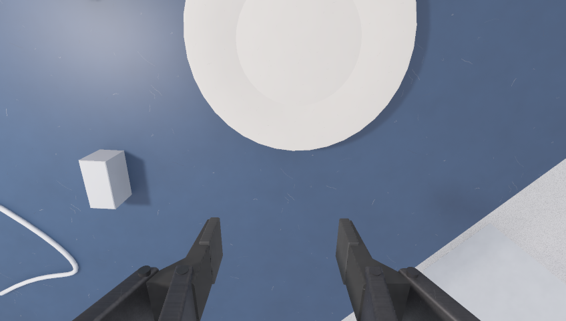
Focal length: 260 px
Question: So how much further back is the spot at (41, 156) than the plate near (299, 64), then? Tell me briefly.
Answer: It's 4 centimetres farther away.

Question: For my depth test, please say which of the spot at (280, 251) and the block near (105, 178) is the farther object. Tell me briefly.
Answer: the spot at (280, 251)

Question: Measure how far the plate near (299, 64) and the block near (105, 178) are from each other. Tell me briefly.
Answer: They're about 25 centimetres apart.

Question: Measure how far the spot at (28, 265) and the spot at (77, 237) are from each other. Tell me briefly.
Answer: Roughly 10 centimetres.

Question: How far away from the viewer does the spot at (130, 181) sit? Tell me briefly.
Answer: Around 34 centimetres.

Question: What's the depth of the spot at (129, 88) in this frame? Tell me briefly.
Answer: 30 centimetres.

